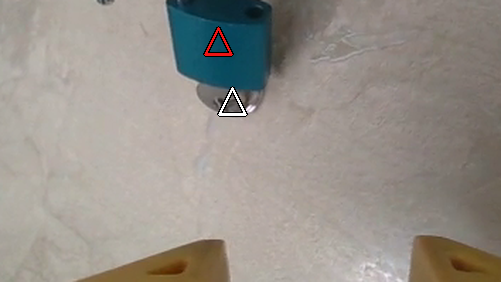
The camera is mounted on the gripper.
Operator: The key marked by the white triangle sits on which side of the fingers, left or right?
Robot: left
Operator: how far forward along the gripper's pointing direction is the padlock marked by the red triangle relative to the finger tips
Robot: 4.7 centimetres
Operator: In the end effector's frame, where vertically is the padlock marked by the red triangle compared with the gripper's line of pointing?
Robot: up 1.9 centimetres
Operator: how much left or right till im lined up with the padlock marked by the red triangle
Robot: left 2.4 centimetres
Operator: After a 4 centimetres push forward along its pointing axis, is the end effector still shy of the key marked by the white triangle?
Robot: yes
